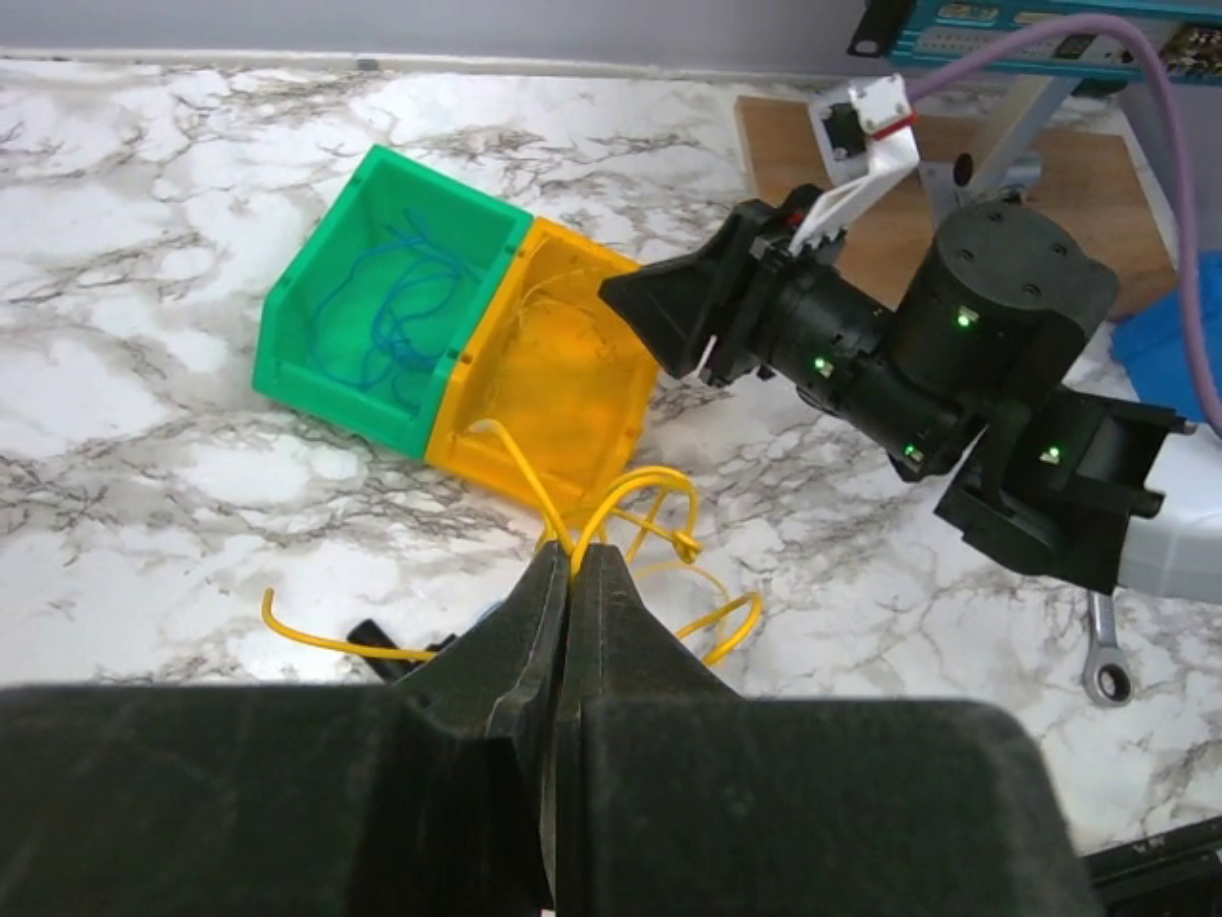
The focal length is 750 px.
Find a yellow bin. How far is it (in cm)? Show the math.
Position in the image: (554, 367)
Endpoints: (502, 493), (617, 255)
Size in the image = √((617 - 502)² + (493 - 255)²) = 264 px
Actual size ≈ 18.1 cm
Distance from the camera = focal length · actual size / size in the image = 750 · 18.1 / 264 = 51.4 cm
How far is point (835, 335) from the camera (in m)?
0.351
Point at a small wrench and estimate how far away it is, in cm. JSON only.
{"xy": [1104, 679], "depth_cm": 57.3}
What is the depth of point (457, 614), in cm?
49.2
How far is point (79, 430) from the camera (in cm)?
48.0
